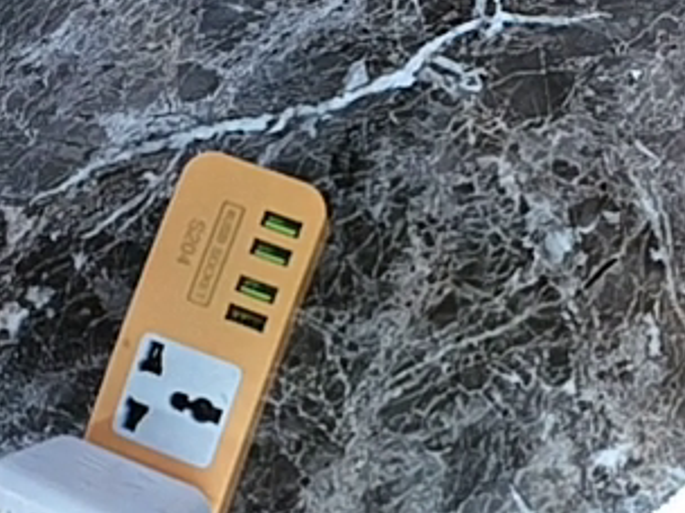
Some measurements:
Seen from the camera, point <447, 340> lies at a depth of 268 millimeters.
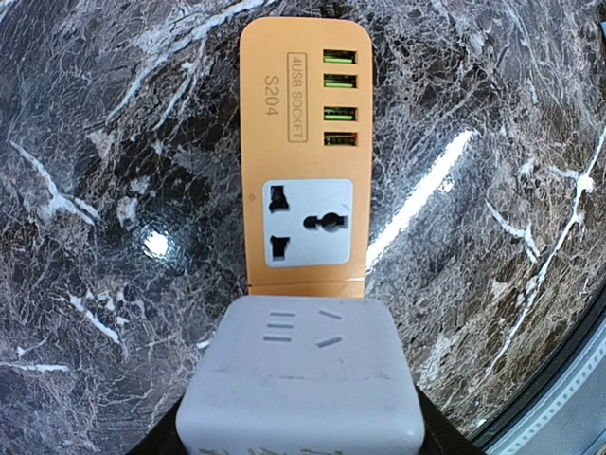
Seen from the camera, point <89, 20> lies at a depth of 114 millimeters.
